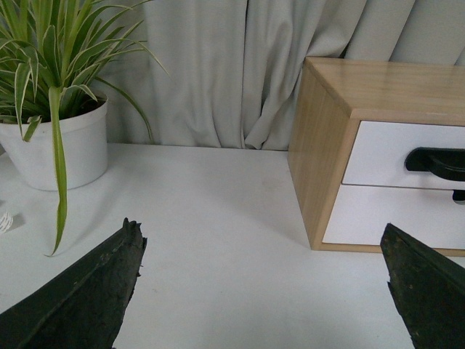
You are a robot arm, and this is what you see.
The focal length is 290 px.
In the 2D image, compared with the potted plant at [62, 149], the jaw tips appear lower.
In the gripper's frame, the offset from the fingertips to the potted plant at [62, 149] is 22.2 cm to the left, 8.0 cm down and 25.5 cm forward.
